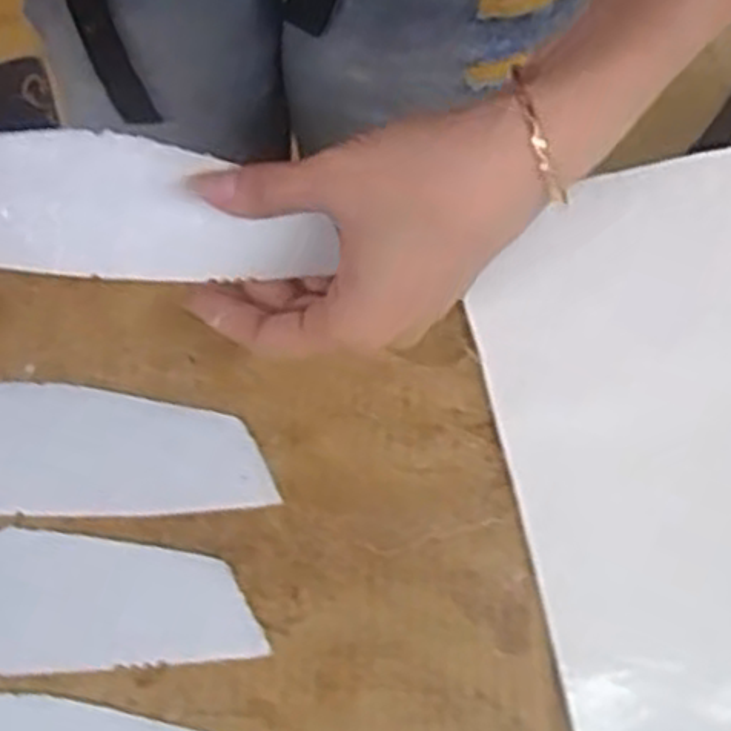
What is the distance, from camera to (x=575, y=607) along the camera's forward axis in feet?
1.24

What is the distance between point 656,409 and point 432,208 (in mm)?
139

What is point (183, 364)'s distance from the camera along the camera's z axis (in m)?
0.40

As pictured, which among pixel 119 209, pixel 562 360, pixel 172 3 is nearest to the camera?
pixel 119 209

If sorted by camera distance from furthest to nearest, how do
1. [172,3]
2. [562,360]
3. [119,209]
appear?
[172,3] → [562,360] → [119,209]

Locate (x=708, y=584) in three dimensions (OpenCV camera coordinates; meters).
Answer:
(0.124, 0.079, 0.384)

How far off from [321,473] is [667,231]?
17.8 cm

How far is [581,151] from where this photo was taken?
0.32 m

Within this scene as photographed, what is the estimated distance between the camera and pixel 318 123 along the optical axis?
614mm

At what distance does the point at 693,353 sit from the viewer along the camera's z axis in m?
0.42

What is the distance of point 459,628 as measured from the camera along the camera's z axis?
0.38 meters

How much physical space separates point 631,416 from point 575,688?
0.11 metres

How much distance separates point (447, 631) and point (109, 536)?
127 mm

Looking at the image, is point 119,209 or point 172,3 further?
point 172,3

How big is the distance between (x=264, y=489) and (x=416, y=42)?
0.28 m

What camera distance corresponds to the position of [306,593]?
37.3 centimetres

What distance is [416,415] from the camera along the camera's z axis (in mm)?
400

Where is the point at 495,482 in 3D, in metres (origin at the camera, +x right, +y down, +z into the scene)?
(0.048, 0.044, 0.393)

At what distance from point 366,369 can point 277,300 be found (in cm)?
4.5

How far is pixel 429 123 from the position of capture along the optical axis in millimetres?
324

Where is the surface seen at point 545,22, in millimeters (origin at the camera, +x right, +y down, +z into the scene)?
(95, -183, 558)

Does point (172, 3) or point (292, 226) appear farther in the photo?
point (172, 3)
